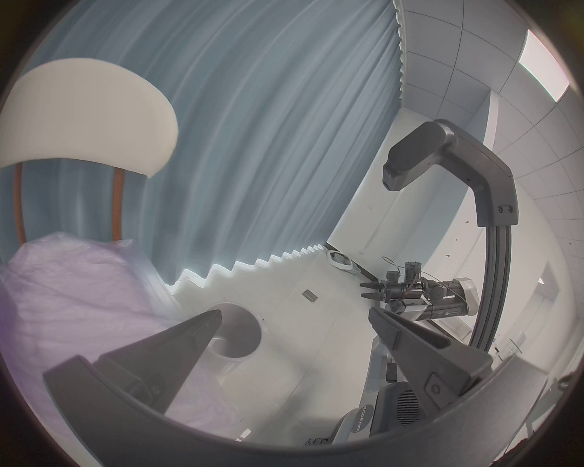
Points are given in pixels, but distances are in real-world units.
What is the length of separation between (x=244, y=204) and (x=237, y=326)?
608mm

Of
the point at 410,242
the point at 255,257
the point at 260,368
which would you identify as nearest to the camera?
the point at 260,368

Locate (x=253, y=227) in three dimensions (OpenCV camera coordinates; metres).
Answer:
(-0.244, -0.041, 0.990)

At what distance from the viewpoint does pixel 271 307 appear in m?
0.938

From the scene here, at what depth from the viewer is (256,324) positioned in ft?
1.715

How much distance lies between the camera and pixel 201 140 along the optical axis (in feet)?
1.451

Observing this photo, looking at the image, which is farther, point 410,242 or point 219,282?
point 410,242

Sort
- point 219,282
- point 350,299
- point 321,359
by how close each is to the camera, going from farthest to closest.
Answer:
point 350,299 > point 219,282 > point 321,359

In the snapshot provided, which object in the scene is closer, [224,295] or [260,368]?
[260,368]

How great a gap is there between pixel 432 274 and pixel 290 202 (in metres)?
1.323

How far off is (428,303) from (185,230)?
942mm

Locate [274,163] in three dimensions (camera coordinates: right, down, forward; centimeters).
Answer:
(-9.2, -37.6, 79.6)

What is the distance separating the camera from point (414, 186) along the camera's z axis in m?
1.821

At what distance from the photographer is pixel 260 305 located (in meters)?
0.910

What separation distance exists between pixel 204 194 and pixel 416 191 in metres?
2.472

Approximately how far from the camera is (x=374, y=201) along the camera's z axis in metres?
2.117

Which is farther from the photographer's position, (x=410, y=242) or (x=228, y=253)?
(x=410, y=242)

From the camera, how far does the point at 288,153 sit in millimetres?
788

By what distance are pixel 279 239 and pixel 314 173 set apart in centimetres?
58.3

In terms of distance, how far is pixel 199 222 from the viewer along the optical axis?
686mm

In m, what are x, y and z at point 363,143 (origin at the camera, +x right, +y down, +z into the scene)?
(0.749, -0.942, 1.414)

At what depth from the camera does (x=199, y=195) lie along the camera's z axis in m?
0.593

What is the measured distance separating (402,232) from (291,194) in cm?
184.9
